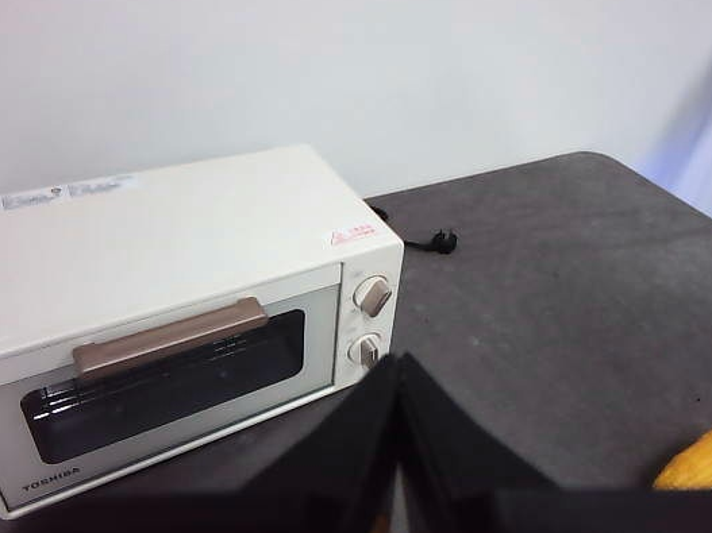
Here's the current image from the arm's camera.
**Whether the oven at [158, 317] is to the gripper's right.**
No

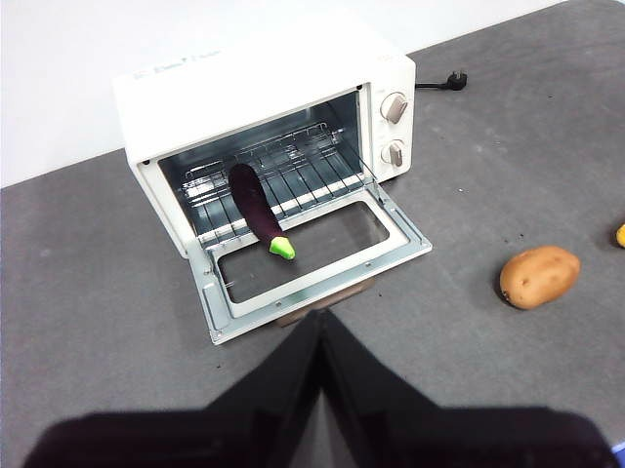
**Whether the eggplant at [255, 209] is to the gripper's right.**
No

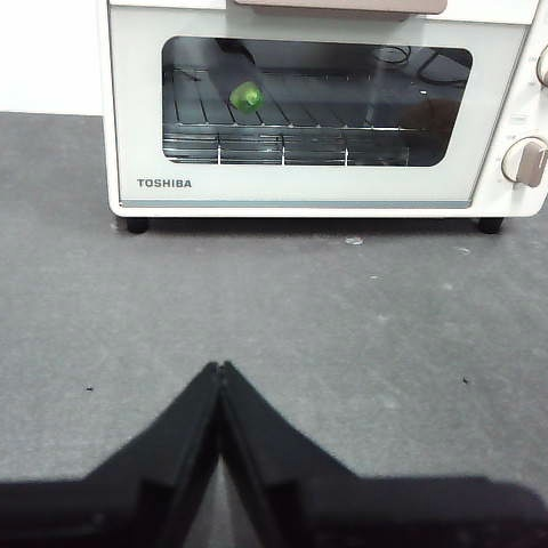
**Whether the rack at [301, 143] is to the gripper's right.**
Yes

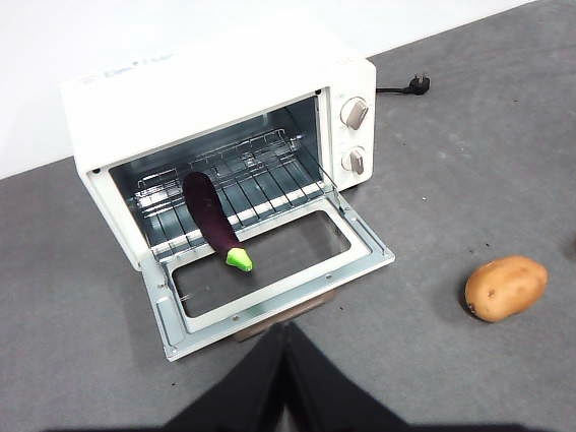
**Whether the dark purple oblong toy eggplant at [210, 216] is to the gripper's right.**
No

